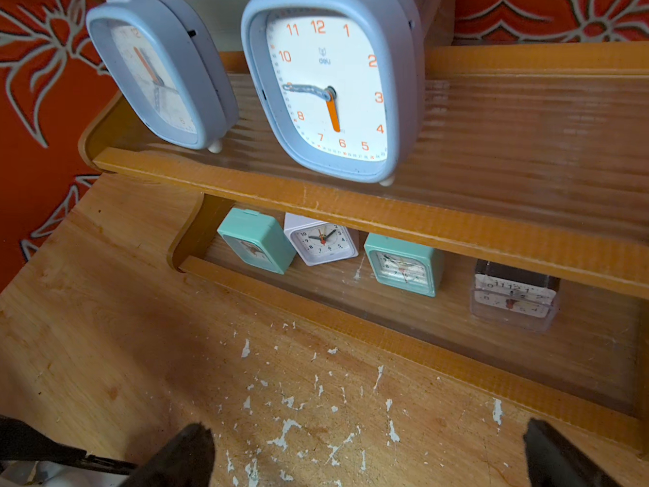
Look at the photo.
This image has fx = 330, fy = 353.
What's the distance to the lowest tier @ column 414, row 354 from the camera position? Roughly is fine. 0.27 metres
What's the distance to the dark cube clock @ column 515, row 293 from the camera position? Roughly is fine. 0.23 metres
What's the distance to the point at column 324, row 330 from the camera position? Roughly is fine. 0.34 metres
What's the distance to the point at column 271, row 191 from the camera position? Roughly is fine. 0.23 metres
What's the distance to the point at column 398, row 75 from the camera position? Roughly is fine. 0.15 metres
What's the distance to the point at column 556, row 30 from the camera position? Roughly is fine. 0.41 metres
